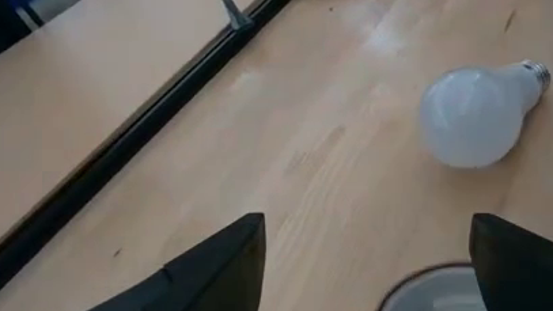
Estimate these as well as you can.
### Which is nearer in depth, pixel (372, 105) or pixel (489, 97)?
pixel (489, 97)

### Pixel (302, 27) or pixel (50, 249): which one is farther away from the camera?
pixel (302, 27)

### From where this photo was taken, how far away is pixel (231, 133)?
0.397 m

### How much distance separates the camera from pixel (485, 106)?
0.218 m

